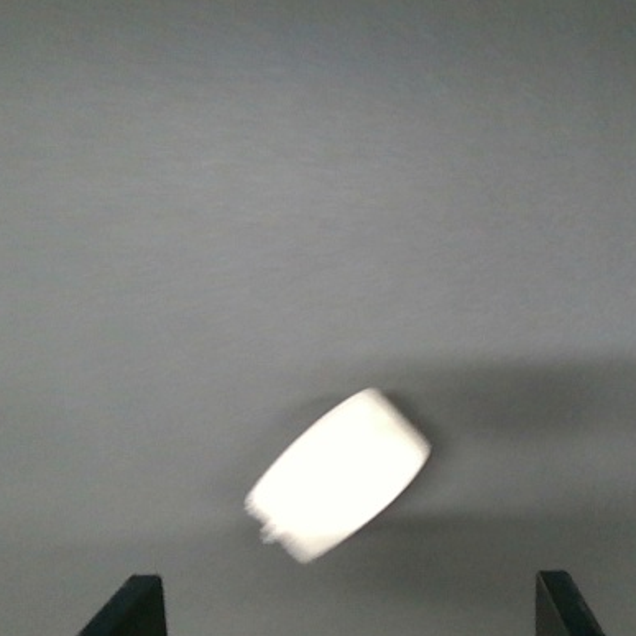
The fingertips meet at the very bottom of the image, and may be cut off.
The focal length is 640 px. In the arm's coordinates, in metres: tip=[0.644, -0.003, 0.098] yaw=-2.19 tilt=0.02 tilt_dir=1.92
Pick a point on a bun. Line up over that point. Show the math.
Bun: pixel (337, 475)
Spot straight below the gripper: (366, 524)
Error right in the image ≈ -0.010 m
Error up in the image ≈ 0.019 m
Image right, in the arm's axes = (cos(yaw), sin(yaw)) = (cos(-2.19), sin(-2.19)) = (-0.580, -0.814)
Image up, in the arm's axes = (-sin(yaw), cos(yaw)) = (0.814, -0.580)
Move = error right × image right + error up × image up = -0.010 × (-0.580, -0.814) + 0.019 × (0.814, -0.580) = (0.021, -0.003) m
Target = tip + move = (0.644, -0.003) + (0.021, -0.003) = (0.665, -0.006) m
Distance to move = √(0.021² + (-0.003)²) = 0.021 m
Lined up before the move (within 0.02 m)? 0.021 ≥ 0.02, so no
